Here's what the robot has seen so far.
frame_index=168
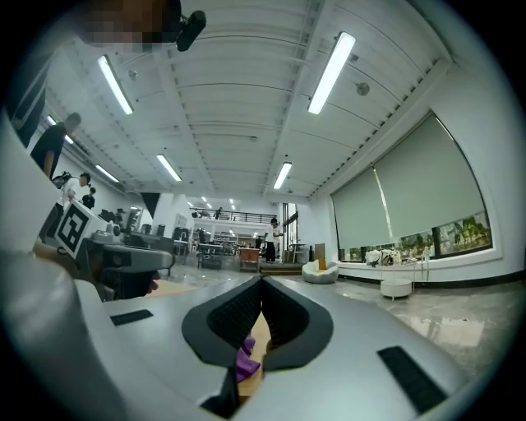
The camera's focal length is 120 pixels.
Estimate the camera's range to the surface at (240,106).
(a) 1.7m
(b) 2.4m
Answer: a
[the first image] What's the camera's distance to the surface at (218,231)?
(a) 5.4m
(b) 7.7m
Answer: a
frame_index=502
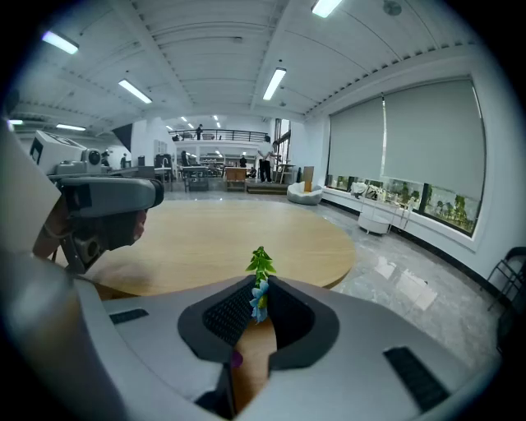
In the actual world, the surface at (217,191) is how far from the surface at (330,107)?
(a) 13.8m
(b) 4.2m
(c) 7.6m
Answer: b
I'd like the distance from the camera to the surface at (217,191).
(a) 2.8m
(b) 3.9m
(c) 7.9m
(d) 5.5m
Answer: b
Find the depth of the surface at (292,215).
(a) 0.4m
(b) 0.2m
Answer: a
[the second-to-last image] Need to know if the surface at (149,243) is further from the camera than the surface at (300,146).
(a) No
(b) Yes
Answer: a
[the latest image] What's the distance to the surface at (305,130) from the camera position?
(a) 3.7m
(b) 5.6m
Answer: a
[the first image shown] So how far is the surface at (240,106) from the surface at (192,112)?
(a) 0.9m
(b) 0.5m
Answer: a
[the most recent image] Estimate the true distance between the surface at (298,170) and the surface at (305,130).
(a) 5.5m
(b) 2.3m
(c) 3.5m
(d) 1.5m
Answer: d
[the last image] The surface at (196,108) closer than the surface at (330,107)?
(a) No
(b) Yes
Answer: a
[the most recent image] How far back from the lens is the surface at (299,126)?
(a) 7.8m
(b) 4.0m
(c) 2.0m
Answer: b
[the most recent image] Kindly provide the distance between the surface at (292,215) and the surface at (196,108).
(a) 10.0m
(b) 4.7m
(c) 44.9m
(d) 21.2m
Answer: b
